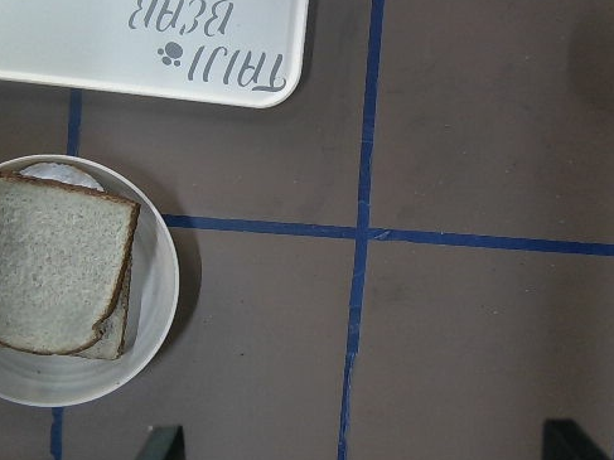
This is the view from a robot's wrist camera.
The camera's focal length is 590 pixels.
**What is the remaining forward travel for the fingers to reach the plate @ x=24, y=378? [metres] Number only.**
0.319

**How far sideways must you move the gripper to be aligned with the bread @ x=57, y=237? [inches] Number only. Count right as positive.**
-8.2

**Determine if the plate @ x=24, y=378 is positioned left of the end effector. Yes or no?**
Yes.

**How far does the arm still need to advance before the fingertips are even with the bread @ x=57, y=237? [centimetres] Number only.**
28.7

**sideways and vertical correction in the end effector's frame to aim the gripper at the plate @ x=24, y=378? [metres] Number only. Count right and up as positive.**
(-0.257, -0.108)

